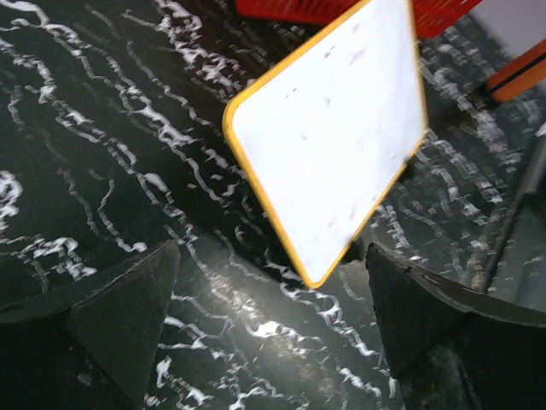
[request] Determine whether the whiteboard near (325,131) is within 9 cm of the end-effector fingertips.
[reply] no
